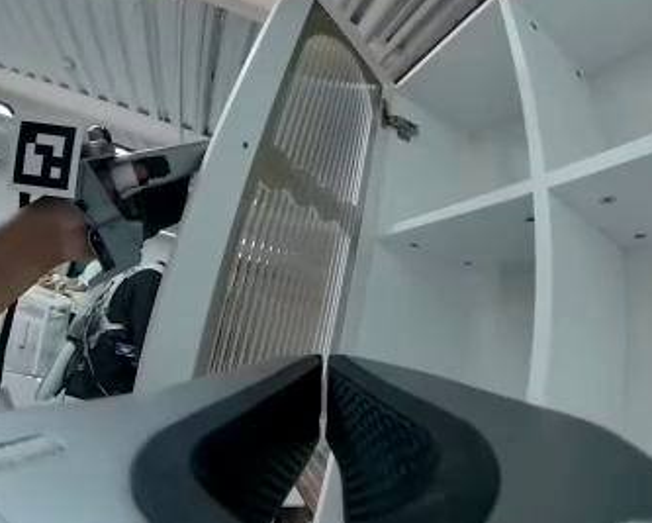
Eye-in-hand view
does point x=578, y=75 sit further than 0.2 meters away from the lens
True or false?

true

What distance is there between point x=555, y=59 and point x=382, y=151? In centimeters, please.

The real-world distance between point x=555, y=59 and point x=382, y=151 is approximately 31.1 centimeters.

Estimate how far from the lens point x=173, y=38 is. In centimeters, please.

Relative to the camera, point x=173, y=38 sits at a depth of 156.9 centimeters.

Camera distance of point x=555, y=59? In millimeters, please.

The distance between the lens and point x=555, y=59 is 291 millimeters.

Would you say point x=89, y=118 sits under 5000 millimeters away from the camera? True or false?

true

